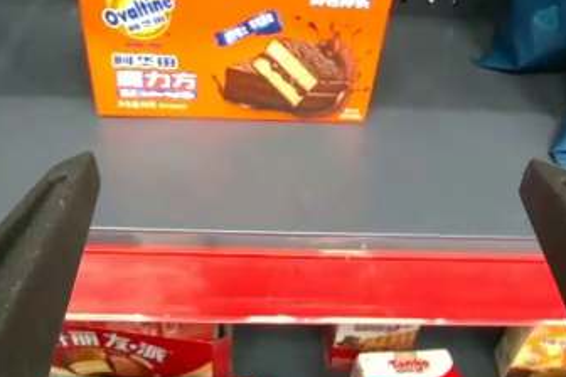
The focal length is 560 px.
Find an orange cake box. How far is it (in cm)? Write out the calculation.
Location: (234, 29)
Edges: (82, 24), (383, 41)
Span in pixels = sqrt((383 - 82)^2 + (41 - 24)^2) = 301 px
True span: about 16.9 cm
Depth = focal length * true span / span in pixels = 560 * 16.9 / 301 = 31.4 cm
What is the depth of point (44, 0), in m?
0.465
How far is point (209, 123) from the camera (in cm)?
34.9
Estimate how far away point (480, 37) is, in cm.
48.2
